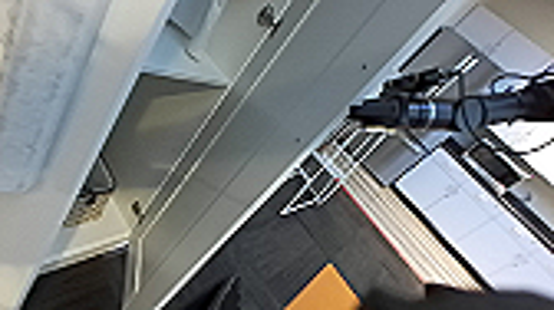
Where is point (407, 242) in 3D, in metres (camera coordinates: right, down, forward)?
(1.250, 0.739, 2.749)

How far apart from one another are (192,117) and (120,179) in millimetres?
467

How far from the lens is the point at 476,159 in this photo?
119.11 inches

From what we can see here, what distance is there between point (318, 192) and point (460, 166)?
5.695ft

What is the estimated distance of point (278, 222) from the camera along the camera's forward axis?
1.877m

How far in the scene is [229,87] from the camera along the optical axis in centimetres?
77.2

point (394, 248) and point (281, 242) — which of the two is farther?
point (394, 248)

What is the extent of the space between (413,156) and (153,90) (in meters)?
2.944

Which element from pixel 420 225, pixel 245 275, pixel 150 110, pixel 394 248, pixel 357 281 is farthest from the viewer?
pixel 420 225

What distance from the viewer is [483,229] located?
289.7 centimetres

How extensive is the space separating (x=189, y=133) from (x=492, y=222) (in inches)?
124.59

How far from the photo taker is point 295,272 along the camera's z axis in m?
1.649

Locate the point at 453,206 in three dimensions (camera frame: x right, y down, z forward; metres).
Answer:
(1.895, 0.451, 3.096)

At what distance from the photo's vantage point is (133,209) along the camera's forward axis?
3.684 feet

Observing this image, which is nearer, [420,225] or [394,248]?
[394,248]

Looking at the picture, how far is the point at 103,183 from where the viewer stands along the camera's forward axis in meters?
1.018

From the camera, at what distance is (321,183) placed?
2587 mm
